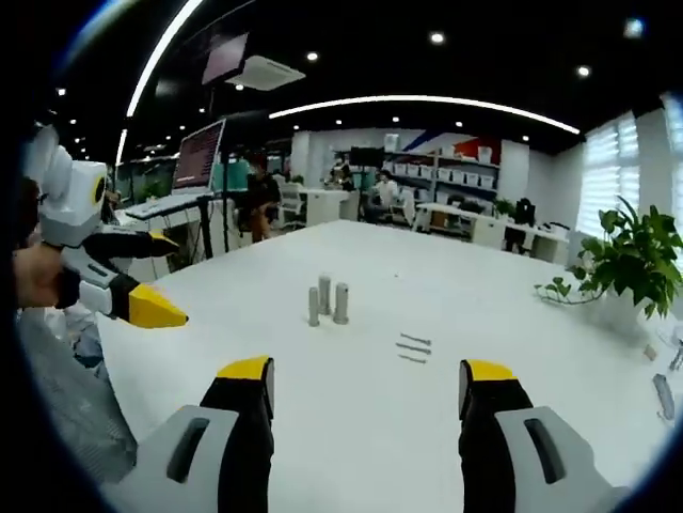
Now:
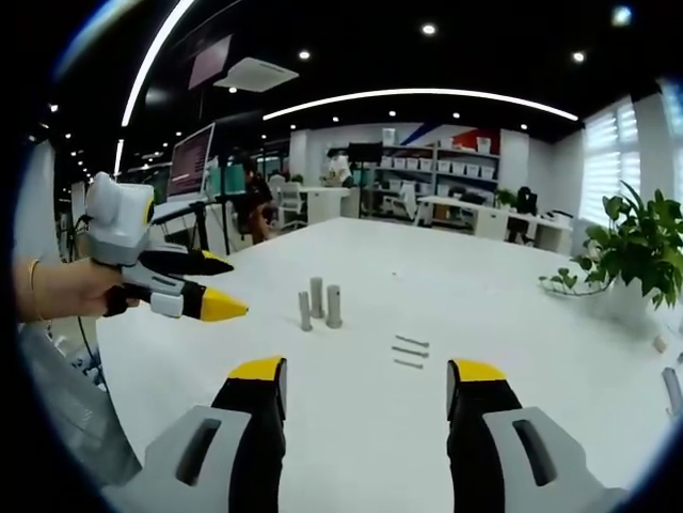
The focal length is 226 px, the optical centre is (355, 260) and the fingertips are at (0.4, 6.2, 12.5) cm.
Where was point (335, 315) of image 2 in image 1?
[342, 312]
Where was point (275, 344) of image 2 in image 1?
[282, 339]
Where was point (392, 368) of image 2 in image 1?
[397, 365]
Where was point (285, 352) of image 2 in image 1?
[288, 347]
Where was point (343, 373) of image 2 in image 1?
[351, 366]
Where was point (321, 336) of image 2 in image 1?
[329, 331]
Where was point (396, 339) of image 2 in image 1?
[401, 336]
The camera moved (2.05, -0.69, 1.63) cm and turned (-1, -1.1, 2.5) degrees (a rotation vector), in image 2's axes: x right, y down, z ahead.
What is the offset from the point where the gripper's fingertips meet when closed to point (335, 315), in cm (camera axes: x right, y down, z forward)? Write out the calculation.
Match in image 1: (342, 312)
Lens distortion: small
With the camera's turn undone = (342, 312) rotated by (1, 1.1, -2.5) degrees = (349, 308)
Shift in x = 349 - 335 = 14 px
Pixels from centre = 349 - 355 = -6 px
Depth = (focal length * move right - pixels from centre * move ahead) / shift = (226 * 2.05 - (-6) * 1.63) / 14 = (463.3 - (-9.78)) / 14 = 473.08 / 14 = 33.8 cm
Right of the camera: about -3.1 cm
Down from the camera: about 8.4 cm
From the fingertips = (right, down, depth) - fingertips = (-3.1, 8.4, 33.8) - (0.4, 6.2, 12.5) = (-3.5, 2.2, 21.3) cm
Between the fingers? no
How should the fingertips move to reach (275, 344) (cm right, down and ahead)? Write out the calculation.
Match in image 1: (282, 339)
Lens distortion: too large to triangulate
Depth by eye: about 29.0 cm
Right of the camera: about -11.3 cm
Down from the camera: about 11.9 cm
From the fingertips = (right, down, depth) - fingertips = (-11.3, 11.9, 29.0) - (0.4, 6.2, 12.5) = (-11.7, 5.7, 16.5) cm
Between the fingers? no
